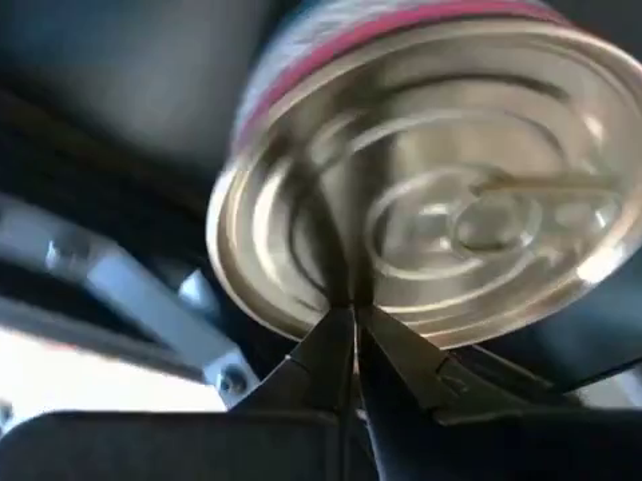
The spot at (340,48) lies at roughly 7.8 cm from the camera.
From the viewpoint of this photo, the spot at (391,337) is 8.3 cm away.
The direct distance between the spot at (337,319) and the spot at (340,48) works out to 5.4 cm.
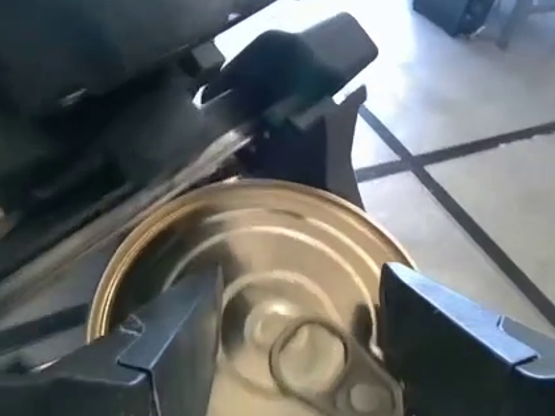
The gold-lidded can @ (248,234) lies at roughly 11.9 cm from the camera.
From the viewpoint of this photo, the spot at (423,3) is 296.8 cm away.
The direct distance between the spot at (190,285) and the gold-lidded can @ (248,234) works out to 3.3 cm.
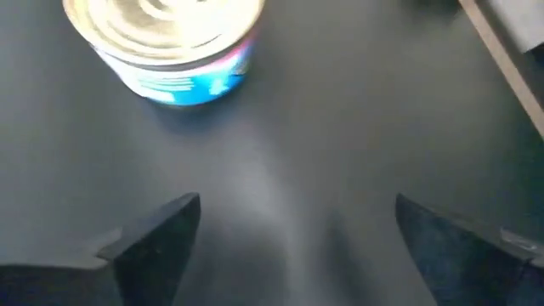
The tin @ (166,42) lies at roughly 11.6 cm from the camera.
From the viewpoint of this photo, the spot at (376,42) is 19.8 cm away.
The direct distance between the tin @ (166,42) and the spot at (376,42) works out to 14.9 cm.
